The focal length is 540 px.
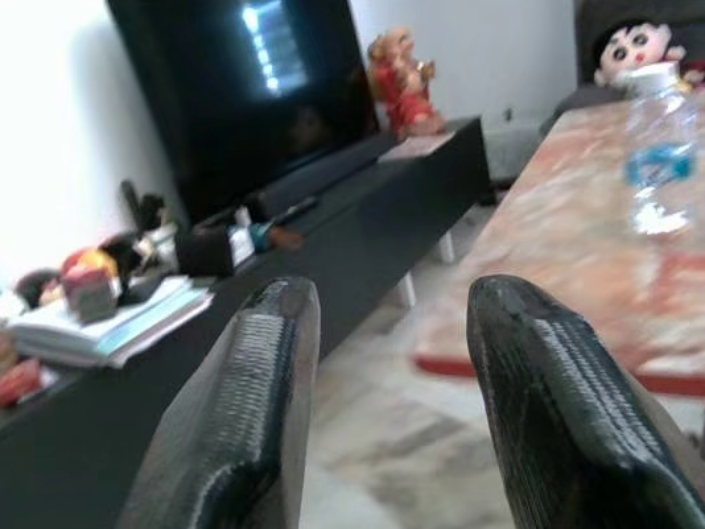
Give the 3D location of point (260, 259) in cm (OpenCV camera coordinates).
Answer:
(-19.9, -1.3, 116.2)

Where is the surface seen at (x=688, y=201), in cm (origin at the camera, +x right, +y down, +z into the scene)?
(28.3, -5.4, 44.7)

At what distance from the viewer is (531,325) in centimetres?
7.3

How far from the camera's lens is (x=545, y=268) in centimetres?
44.3

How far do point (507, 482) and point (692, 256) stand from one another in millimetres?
400

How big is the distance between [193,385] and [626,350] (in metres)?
0.32

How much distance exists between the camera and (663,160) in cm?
43.4

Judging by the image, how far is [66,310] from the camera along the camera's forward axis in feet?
3.24

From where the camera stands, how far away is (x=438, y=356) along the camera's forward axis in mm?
369

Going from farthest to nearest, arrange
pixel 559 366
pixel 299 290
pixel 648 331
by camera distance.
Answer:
pixel 648 331, pixel 299 290, pixel 559 366

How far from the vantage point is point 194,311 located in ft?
3.18

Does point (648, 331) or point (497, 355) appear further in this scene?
point (648, 331)

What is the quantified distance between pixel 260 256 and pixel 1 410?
544 millimetres

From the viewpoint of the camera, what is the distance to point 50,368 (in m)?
0.91

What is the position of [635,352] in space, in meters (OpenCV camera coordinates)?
(0.168, 0.052, 0.317)

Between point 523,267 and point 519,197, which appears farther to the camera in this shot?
point 519,197

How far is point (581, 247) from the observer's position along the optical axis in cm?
46.4

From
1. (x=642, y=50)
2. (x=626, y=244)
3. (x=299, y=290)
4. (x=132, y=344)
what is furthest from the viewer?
(x=642, y=50)

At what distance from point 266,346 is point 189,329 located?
0.98m

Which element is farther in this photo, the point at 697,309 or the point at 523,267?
the point at 523,267

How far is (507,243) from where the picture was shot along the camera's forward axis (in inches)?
20.22

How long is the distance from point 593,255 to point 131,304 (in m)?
0.78

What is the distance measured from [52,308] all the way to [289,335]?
1.10 metres
